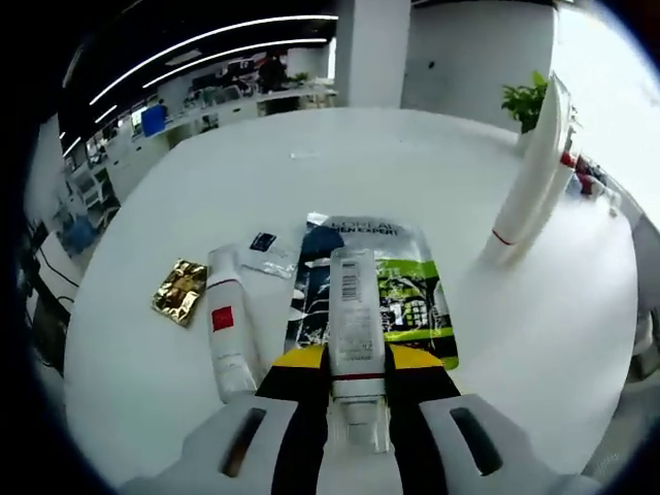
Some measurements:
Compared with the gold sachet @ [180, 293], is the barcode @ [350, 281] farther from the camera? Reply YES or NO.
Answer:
NO
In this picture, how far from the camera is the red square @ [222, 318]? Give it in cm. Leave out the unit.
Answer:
11.4
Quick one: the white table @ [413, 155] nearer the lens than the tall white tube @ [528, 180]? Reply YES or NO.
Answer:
NO
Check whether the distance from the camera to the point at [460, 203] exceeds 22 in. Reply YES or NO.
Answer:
NO
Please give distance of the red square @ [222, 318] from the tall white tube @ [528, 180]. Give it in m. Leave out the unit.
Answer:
0.237
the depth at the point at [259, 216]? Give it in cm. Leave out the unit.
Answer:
23.1
